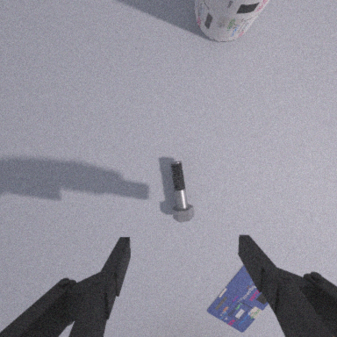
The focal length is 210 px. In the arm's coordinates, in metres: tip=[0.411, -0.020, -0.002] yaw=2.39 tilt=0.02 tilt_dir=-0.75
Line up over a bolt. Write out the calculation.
Bolt: at (182, 207)
Spot straight below the gripper: (181, 212)
Offset right in the image ≈ 0.002 m
Offset up in the image ≈ 0.004 m
Image right, in the arm's axes = (cos(yaw), sin(yaw)) = (cos(2.39), sin(2.39)) = (-0.731, 0.683)
Image up, in the arm's axes = (-sin(yaw), cos(yaw)) = (-0.683, -0.731)
Move = offset right × image right + offset up × image up = 0.002 × (-0.731, 0.683) + 0.004 × (-0.683, -0.731) = (-0.004, -0.002) m
Target = tip + move = (0.411, -0.020) + (-0.004, -0.002) = (0.407, -0.022) m
Distance to move = √((-0.004)² + (-0.002)²) = 0.004 m
Already lined up (within 0.02 m)? 0.004 < 0.02, so yes
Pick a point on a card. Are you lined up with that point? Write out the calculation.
Card: at (239, 302)
Spot straight below the gripper: (181, 212)
Offset right in the image ≈ 0.068 m
Offset up in the image ≈ -0.117 m
Image right, in the arm's axes = (cos(yaw), sin(yaw)) = (cos(2.39), sin(2.39)) = (-0.731, 0.683)
Image up, in the arm's axes = (-sin(yaw), cos(yaw)) = (-0.683, -0.731)
Move = offset right × image right + offset up × image up = 0.068 × (-0.731, 0.683) + (-0.117) × (-0.683, -0.731) = (0.030, 0.132) m
Target = tip + move = (0.411, -0.020) + (0.030, 0.132) = (0.441, 0.112) m
Distance to move = √(0.030² + 0.132²) = 0.135 m
Lined up (within 0.02 m)? 0.135 ≥ 0.02, so no
